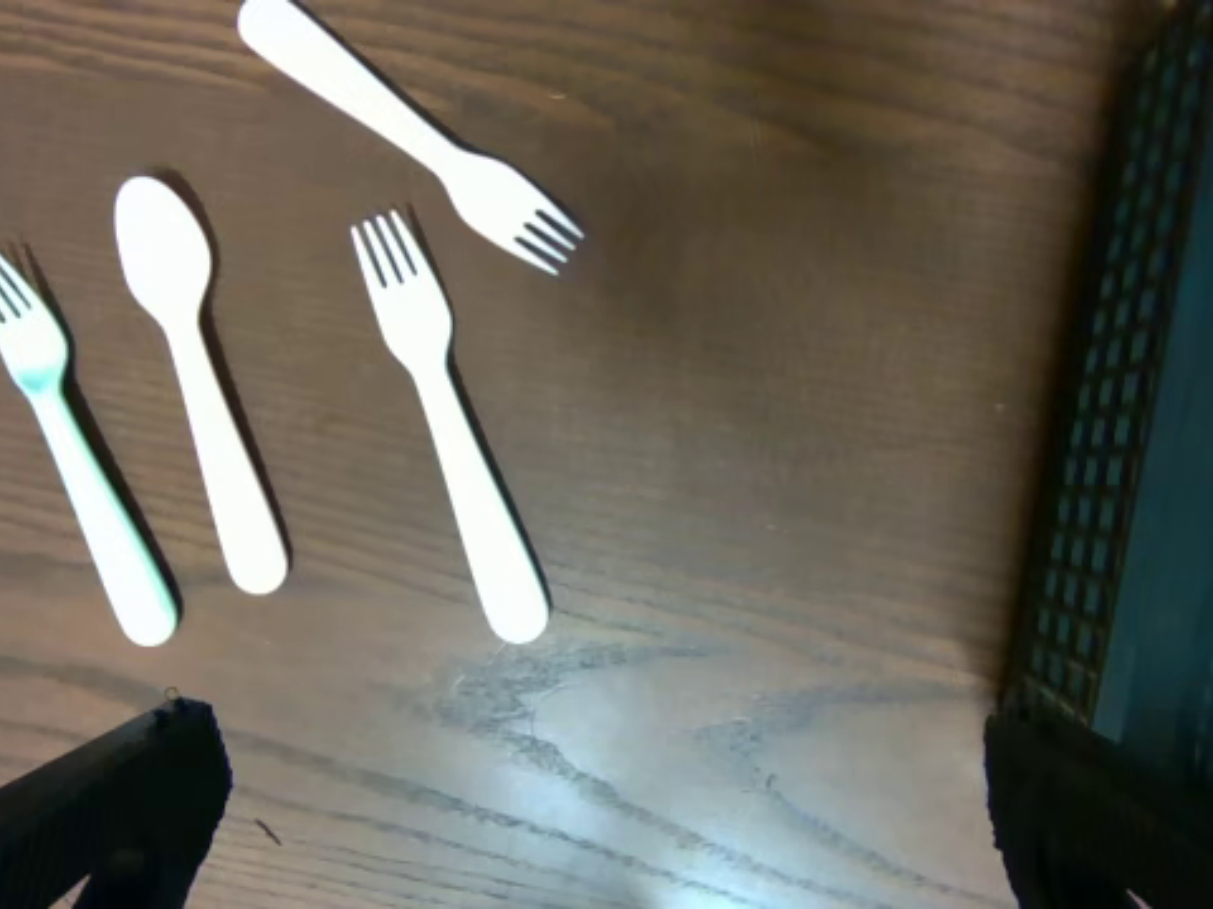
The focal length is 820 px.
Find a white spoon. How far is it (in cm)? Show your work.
Pixel: (165, 251)
Edges: (139, 179), (275, 586)
Apparent span = √((275 − 139)² + (586 − 179)²) = 429 px
Real span ≈ 16.4 cm
Depth = focal length × real span ÷ apparent span = 820 × 16.4 ÷ 429 = 31.3 cm
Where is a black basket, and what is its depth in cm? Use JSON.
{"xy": [1209, 589], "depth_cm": 27.7}
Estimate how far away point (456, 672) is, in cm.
30.4
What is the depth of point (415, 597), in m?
0.305
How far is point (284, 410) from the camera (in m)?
0.310
